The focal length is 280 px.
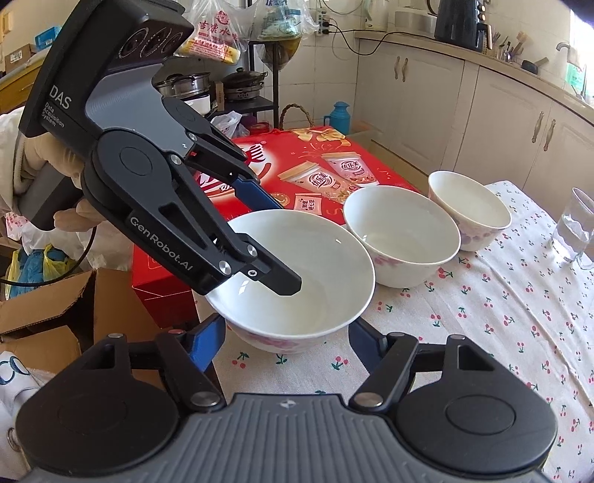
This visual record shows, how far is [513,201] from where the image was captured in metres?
0.367

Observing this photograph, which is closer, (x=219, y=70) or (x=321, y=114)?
(x=219, y=70)

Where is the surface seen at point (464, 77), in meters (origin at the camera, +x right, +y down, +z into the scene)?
(0.804, -0.814, 0.877)

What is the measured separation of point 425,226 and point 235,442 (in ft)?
0.853

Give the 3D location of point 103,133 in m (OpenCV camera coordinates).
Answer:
(-0.083, -0.054, 0.094)

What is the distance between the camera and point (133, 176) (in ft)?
0.320

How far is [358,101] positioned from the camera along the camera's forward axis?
1636 millimetres

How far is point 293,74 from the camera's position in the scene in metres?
1.381

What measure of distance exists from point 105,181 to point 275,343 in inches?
3.97

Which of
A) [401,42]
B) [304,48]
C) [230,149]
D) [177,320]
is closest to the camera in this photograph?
[230,149]

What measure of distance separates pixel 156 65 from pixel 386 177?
39.6 centimetres

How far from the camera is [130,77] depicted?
10.6cm

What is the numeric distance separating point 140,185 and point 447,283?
27.0 cm

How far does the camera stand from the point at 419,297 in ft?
0.764

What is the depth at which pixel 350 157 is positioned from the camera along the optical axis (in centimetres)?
48.4

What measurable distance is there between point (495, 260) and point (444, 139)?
3.922ft

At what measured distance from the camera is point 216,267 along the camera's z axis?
115 millimetres

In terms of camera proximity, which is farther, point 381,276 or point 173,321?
point 173,321

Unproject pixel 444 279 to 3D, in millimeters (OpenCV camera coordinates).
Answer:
(158, 24, 249)

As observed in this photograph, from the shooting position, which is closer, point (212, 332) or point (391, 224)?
point (212, 332)

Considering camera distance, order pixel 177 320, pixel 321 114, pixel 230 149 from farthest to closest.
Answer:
pixel 321 114 > pixel 177 320 > pixel 230 149

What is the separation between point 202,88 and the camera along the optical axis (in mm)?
966

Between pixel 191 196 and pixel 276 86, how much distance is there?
3.971ft
